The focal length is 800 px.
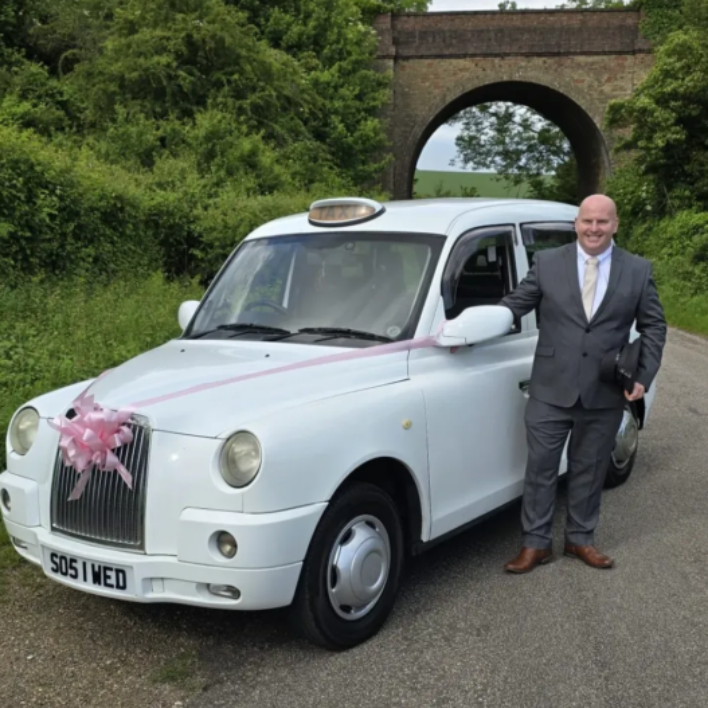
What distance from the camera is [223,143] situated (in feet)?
54.8

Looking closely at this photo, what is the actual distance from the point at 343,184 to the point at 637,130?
30.0ft

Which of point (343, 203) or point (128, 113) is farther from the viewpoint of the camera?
point (128, 113)

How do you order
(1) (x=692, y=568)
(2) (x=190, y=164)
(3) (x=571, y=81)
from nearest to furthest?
(1) (x=692, y=568) < (2) (x=190, y=164) < (3) (x=571, y=81)

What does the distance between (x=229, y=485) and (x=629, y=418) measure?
12.4 ft

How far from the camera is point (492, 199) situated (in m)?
5.21

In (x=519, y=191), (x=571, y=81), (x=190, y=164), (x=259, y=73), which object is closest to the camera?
(x=190, y=164)

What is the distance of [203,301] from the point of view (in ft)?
16.3

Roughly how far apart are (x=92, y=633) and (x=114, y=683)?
0.52 metres

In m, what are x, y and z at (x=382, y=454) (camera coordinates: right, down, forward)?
(0.13, 0.45, 3.61)

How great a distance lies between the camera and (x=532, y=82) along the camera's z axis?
28.4 m

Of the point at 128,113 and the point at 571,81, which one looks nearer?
the point at 128,113

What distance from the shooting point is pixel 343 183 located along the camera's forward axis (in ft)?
75.5

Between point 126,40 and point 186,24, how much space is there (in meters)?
1.38

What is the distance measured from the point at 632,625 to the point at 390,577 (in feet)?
3.88

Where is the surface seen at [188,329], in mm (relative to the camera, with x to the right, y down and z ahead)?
(-999, -146, 4840)

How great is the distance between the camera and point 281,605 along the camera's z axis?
3.29m

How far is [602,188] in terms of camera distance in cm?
2878

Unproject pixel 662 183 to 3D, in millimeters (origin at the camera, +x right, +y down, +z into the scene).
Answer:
(9358, -5169, 24394)

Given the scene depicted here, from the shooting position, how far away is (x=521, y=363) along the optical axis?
15.5 feet

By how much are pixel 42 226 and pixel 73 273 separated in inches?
29.1

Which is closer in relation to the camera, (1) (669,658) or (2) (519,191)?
(1) (669,658)

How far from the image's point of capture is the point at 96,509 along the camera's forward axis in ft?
11.3
